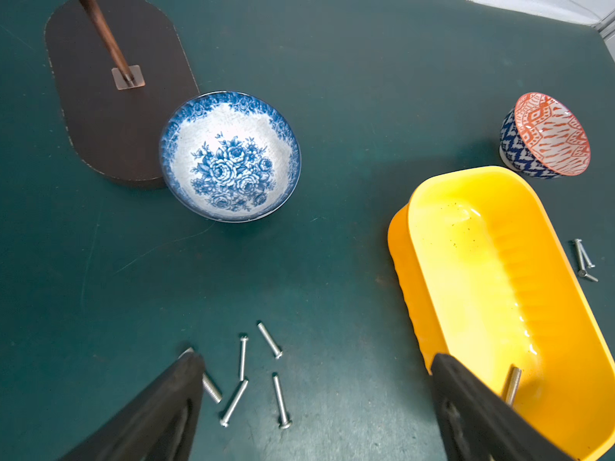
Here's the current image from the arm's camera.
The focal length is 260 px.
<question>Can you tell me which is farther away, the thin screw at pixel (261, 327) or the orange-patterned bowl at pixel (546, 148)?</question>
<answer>I'd go with the orange-patterned bowl.</answer>
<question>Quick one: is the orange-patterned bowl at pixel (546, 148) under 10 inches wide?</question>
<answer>Yep</answer>
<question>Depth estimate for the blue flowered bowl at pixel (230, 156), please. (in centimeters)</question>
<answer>It's 26.3 centimeters away.</answer>
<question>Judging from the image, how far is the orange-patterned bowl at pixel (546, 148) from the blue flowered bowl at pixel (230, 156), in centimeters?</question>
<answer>Somewhere around 42.9 centimeters.</answer>
